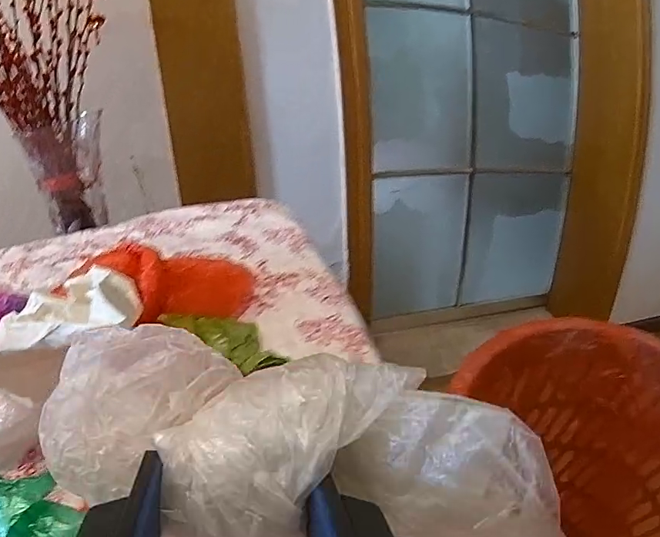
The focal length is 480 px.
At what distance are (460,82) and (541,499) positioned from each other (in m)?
1.434

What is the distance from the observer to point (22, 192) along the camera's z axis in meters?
0.855

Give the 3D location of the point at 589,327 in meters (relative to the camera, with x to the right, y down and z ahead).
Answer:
(0.221, 0.039, 0.354)

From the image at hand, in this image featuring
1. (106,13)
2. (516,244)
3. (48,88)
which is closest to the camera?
(48,88)

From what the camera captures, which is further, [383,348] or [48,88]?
[383,348]

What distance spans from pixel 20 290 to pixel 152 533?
1.379 feet

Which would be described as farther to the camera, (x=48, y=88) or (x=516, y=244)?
(x=516, y=244)

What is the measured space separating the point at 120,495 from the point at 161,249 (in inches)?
16.00

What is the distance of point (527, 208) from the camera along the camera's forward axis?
1.612 meters

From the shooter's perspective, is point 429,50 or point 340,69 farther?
point 429,50

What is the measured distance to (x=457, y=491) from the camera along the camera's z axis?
0.109 metres

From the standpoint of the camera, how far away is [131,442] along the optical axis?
0.333 ft

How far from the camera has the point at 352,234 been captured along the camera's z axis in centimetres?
110.6

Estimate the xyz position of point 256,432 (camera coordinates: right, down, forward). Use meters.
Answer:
(-0.017, 0.038, 0.105)

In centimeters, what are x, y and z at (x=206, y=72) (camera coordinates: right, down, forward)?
(-22.2, -39.6, 85.9)

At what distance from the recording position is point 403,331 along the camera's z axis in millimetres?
1656

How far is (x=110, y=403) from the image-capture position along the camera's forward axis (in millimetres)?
106

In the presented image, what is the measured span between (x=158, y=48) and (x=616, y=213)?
1.421 m

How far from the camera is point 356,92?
3.151 feet

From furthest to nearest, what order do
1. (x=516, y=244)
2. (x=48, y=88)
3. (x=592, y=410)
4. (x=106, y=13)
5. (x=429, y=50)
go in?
(x=516, y=244)
(x=429, y=50)
(x=106, y=13)
(x=48, y=88)
(x=592, y=410)

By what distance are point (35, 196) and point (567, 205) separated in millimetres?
1696

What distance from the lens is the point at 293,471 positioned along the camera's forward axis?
0.102 metres

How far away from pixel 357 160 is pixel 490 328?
960mm
